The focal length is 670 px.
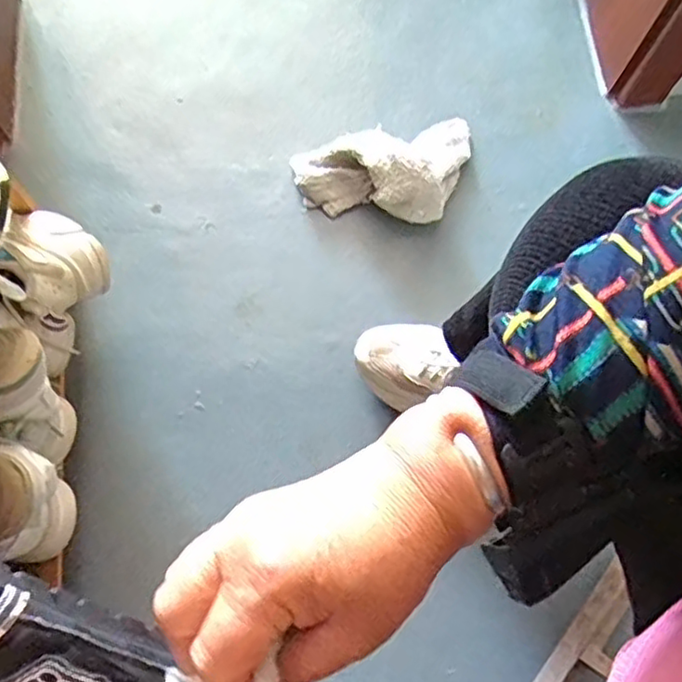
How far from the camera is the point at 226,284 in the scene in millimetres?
831

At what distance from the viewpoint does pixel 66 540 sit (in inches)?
27.59

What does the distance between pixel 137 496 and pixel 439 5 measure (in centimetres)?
77.2

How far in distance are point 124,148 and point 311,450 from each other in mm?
468

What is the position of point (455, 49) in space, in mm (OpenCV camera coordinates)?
(160, -405, 928)

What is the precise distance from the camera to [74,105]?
89.0cm

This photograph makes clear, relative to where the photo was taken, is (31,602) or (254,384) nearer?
(31,602)

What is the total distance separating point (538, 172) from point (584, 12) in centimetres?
25.0

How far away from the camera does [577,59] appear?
902mm

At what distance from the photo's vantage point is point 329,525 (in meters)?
0.259

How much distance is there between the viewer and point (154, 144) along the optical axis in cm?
88.0

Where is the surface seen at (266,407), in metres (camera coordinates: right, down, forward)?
(-0.088, 0.078, 0.785)

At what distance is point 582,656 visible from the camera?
2.291 ft

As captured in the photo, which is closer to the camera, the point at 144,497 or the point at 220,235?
the point at 144,497

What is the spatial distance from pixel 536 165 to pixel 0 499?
72.5 cm

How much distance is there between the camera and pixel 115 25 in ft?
3.059

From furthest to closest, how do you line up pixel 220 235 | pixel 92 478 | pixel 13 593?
pixel 220 235 → pixel 92 478 → pixel 13 593

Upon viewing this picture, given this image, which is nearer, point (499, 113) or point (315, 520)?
point (315, 520)

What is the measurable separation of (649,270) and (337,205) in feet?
1.991

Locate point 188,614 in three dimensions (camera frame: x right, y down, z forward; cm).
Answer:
(-6.0, 10.7, 26.0)

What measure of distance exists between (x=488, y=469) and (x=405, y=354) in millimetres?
457

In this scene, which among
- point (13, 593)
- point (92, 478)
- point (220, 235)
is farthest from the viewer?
point (220, 235)

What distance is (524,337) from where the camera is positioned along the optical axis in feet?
0.936
